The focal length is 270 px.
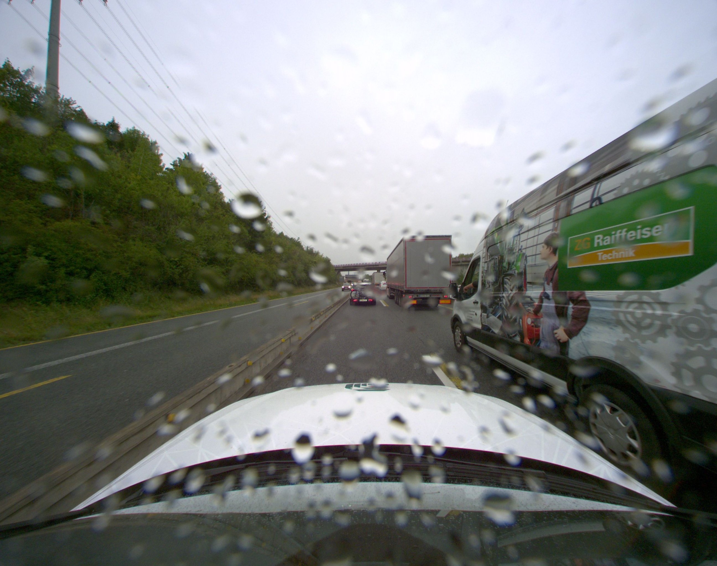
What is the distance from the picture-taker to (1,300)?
968 centimetres

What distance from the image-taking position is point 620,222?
6.68 feet

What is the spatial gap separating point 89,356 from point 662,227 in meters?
8.97

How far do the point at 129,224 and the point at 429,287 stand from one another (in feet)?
63.8

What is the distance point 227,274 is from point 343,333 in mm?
20183

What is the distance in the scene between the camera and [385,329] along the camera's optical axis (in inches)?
341

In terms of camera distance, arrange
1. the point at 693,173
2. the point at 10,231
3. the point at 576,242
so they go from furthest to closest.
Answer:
the point at 10,231, the point at 576,242, the point at 693,173

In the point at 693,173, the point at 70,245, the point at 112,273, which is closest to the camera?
the point at 693,173

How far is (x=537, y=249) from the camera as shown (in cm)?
305

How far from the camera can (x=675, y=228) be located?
1684mm

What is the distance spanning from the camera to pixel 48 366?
5.04 m

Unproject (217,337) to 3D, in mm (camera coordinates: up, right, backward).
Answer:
(-1596, -4169, -7675)

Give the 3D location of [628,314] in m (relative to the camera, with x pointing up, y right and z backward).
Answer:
(-0.23, 1.92, -1.95)

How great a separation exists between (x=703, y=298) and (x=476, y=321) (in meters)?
3.35

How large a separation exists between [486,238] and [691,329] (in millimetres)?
3159

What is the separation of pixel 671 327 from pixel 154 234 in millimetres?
22366

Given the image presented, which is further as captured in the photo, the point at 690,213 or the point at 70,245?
the point at 70,245

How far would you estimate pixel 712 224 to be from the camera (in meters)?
1.49

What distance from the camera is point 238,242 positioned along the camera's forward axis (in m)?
31.2

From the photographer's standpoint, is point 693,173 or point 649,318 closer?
point 693,173

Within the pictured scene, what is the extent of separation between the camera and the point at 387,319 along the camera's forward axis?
1101cm

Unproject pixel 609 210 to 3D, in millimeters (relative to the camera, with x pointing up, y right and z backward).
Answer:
(562, 1969, -2147)

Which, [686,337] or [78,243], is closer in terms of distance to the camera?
[686,337]
